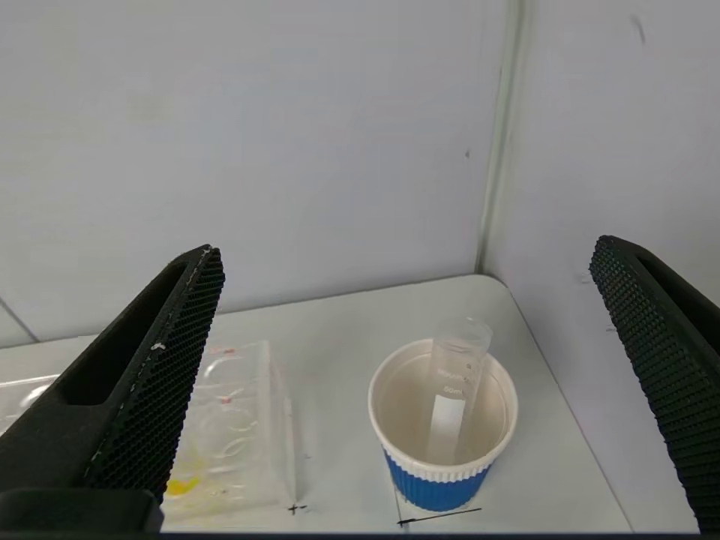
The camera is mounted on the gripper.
Give me the depth of point 31,283. (Unit: centimeters) -> 39 cm
Give me the depth of point 269,190. (Unit: centimeters) -> 36 cm
Give me the depth of point 421,41. (Unit: centimeters) -> 31 cm
Give me the depth of point 426,395. (Unit: centimeters) -> 27 cm
Give me the depth of point 586,298. (Unit: centimeters) -> 29 cm
Give me the depth of point 253,123. (Unit: centimeters) -> 32 cm
Is the separation between point 241,374 and the camera under 10 cm? -> no
Point 421,41 is how far from point 269,190 (centimeters)? -> 15 cm
